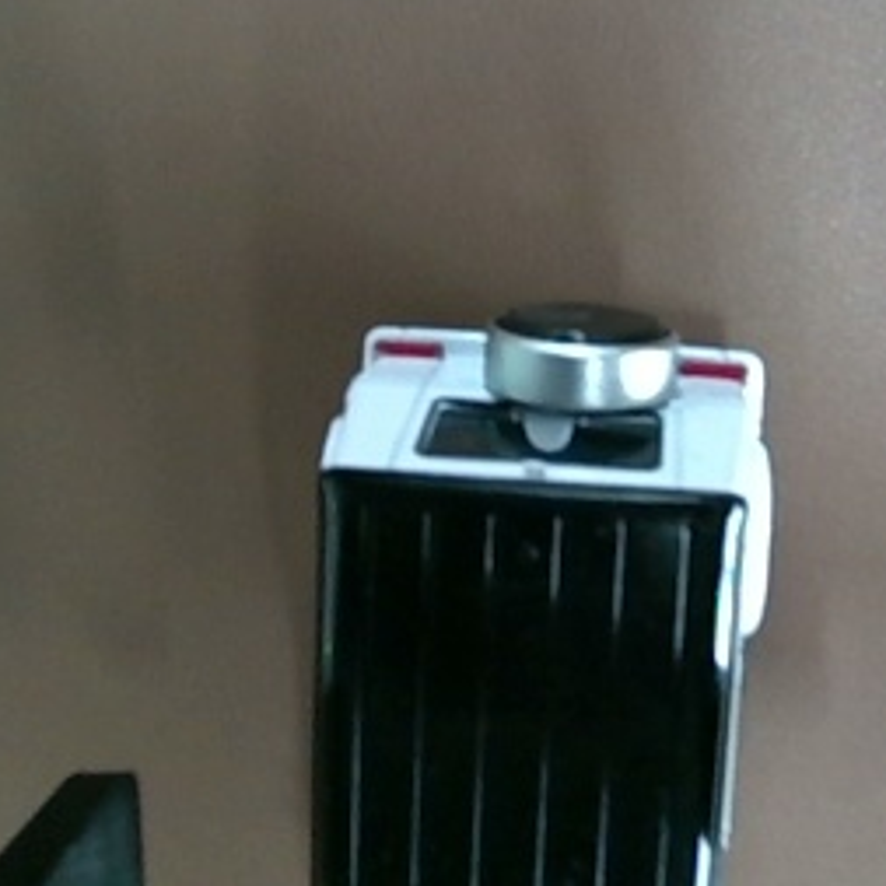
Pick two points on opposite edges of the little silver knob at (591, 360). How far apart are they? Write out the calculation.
Actual size: about 1.9 cm
Edge pixels: (488, 360), (674, 360)
Size in pixels = 674 - 488 = 186 px
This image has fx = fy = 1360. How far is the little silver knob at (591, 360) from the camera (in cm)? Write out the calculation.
Distance = focal length * actual size / size in pixels = 1360 * 1.9 / 186 = 13.9 cm
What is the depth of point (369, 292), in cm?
17.7
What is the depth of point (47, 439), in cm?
18.1
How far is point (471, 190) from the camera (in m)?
0.174
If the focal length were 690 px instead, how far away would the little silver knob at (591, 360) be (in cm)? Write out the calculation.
Distance = focal length * actual size / size in pixels = 690 * 1.9 / 186 = 7.0 cm
